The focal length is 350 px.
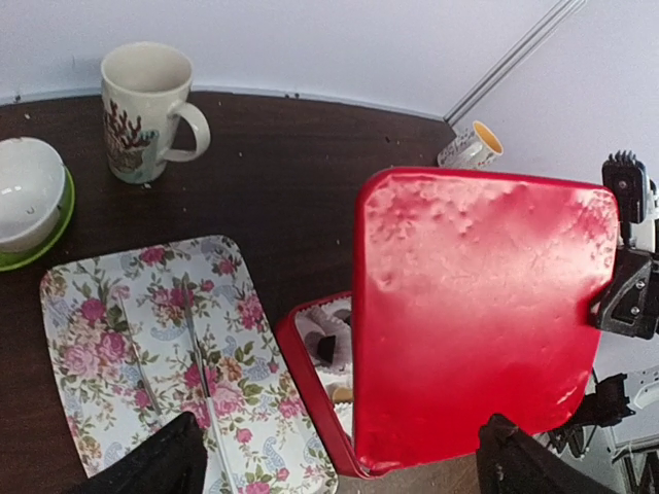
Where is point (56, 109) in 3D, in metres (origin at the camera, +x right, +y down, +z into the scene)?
(-0.374, -0.194, 0.324)

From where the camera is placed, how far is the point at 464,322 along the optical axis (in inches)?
6.82

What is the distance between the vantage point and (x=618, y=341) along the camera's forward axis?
2.077 feet

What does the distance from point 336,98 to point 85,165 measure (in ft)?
1.565

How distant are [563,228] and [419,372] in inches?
4.65

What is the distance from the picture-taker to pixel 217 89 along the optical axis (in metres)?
0.483

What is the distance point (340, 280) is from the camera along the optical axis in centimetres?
43.0

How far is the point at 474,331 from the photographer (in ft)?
0.575

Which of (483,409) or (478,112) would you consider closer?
(483,409)

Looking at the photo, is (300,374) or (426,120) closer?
(300,374)

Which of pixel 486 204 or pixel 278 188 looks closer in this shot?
pixel 486 204

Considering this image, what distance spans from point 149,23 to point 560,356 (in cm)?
56.8

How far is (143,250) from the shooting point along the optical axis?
0.998 feet

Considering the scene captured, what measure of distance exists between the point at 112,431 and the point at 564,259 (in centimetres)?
36.4

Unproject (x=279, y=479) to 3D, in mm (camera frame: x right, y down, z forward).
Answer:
(-56, 211, 280)

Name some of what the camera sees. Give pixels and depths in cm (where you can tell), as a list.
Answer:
- red lid [475,309]: 17.3 cm
- white bowl [27,189]
- floral tray [153,349]: 28.1 cm

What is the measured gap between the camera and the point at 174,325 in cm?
30.1

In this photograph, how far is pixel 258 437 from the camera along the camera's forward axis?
291 mm
